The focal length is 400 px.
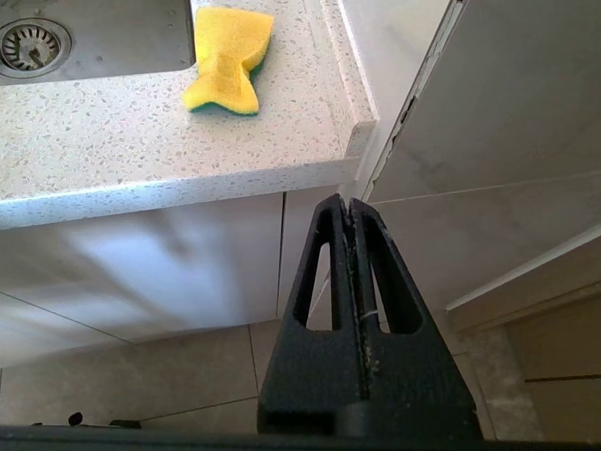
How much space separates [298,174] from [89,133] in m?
0.165

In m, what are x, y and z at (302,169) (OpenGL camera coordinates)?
(0.002, 0.044, -0.319)

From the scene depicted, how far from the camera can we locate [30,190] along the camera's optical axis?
29.2 centimetres

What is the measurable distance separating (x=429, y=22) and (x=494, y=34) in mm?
33

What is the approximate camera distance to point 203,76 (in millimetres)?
304

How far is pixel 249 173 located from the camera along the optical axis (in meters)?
0.311

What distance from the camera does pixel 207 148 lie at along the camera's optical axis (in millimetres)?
312

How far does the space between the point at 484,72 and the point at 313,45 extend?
0.173 metres

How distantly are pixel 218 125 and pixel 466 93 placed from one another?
0.184 m

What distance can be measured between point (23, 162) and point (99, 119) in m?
0.063

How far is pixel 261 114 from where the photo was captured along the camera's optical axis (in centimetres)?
32.5

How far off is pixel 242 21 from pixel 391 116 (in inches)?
6.45

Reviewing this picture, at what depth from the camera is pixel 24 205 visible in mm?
296

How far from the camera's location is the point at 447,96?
0.236 meters

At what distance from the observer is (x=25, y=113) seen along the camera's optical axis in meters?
0.315

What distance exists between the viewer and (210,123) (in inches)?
12.62

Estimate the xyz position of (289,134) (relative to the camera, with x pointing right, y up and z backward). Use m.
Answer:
(-0.008, 0.072, -0.319)

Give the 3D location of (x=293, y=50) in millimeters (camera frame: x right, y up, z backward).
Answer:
(-6, 153, -350)
